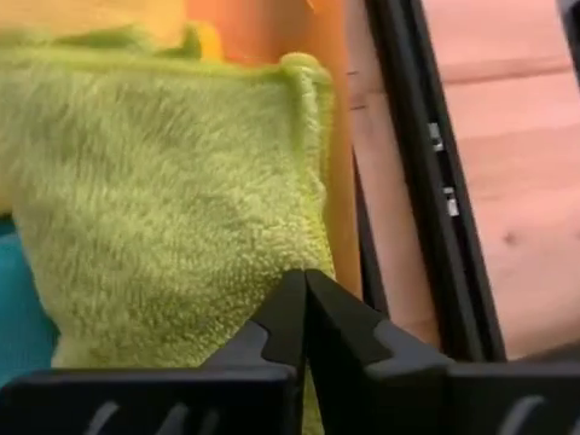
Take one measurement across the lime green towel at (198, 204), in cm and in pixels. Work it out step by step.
Actual size ≈ 8.5 cm
Opposite edges: (13, 204), (323, 204)
Size in the image = 323 - 13 = 310 px
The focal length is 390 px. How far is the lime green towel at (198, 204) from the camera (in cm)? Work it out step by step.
Distance from the camera = focal length * actual size / size in the image = 390 * 8.5 / 310 = 10.7 cm
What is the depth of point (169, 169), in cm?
11.2
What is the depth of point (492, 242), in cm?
21.6
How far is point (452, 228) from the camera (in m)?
0.20
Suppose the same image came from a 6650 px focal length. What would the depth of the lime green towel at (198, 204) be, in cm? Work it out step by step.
Distance from the camera = focal length * actual size / size in the image = 6650 * 8.5 / 310 = 182.3 cm
